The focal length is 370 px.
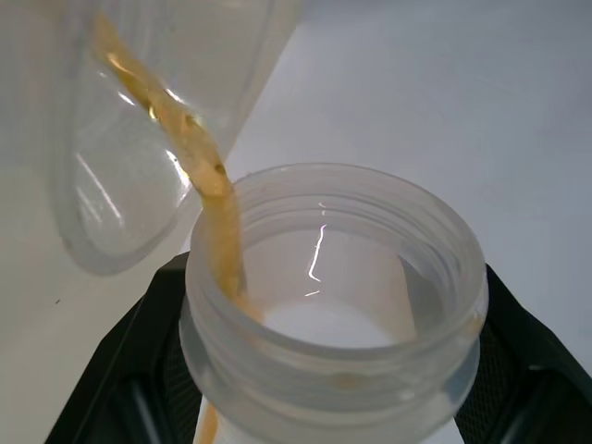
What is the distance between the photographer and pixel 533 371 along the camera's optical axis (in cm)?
6.0

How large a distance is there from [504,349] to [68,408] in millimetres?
75

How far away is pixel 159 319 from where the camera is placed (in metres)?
0.065

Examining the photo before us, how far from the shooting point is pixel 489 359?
0.221ft

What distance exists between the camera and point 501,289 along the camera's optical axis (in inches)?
2.96

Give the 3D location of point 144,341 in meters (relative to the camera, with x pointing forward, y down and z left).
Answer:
(0.062, 0.021, 0.025)

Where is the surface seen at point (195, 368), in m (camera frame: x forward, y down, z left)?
(0.067, 0.027, 0.018)

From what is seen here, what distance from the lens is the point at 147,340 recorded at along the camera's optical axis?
0.062 m

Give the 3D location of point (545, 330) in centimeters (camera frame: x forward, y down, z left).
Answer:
(6.9, 2.1, -4.8)

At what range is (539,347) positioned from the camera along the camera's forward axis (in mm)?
64

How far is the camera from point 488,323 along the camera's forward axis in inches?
2.72

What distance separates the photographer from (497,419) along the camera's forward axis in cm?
6.5

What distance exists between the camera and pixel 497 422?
6.5cm
